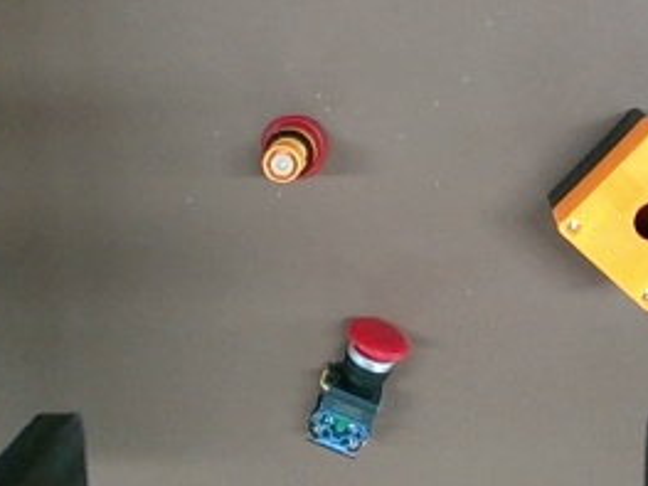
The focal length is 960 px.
Guess how far point x=242, y=18 is from the lens. (Unit: inches) 22 inches.
From where this photo was taken, how far away is point x=395, y=201? (Unit: inches) 23 inches.
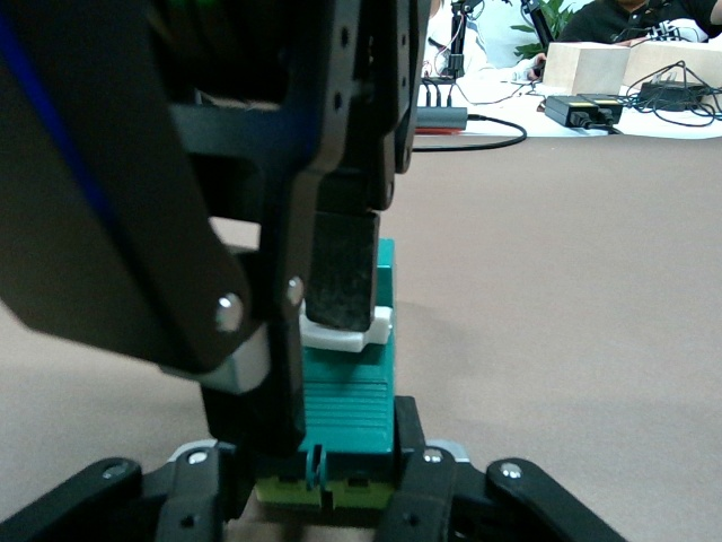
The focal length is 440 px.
Guess how far point x=182, y=269 is from the lens. (Unit: inches) 3 inches.
From where this photo was taken, how far away is point x=432, y=305? (Unit: inches) 9 inches.
